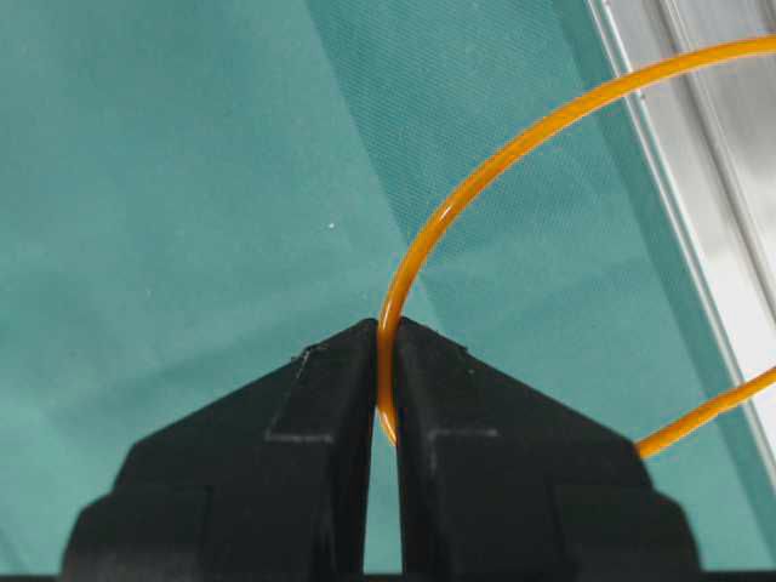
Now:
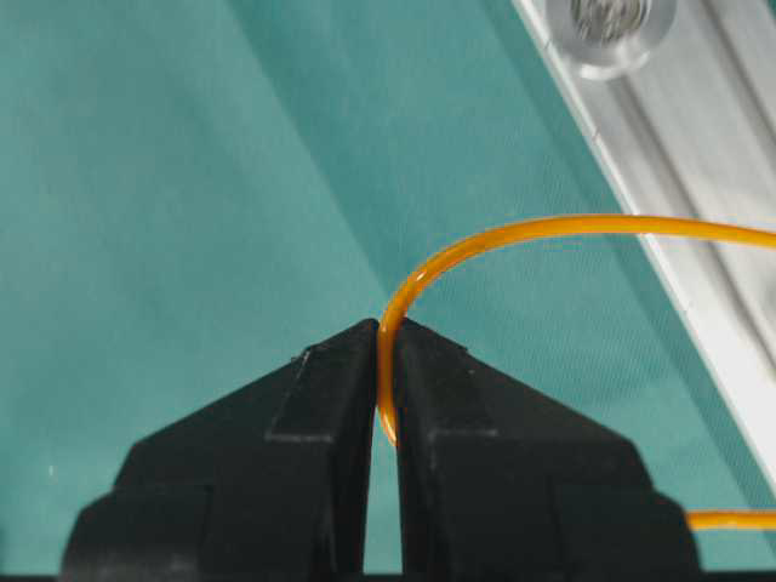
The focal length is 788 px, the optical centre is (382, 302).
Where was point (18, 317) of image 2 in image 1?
out of view
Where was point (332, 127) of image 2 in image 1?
out of view
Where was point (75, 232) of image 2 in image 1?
out of view
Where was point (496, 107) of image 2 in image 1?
out of view
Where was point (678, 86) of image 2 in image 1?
out of view
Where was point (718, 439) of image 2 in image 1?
[661, 244]
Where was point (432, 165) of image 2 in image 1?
out of view
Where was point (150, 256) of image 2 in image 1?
out of view
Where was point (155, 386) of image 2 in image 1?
[78, 151]
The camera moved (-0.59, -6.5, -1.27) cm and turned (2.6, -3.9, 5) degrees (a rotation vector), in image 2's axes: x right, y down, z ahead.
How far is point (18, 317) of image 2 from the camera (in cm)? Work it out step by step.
In image 1: out of view, so can't triangulate
Depth ≈ 30.6 cm
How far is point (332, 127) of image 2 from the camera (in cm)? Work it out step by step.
In image 1: out of view, so can't triangulate
Depth ≈ 26.6 cm
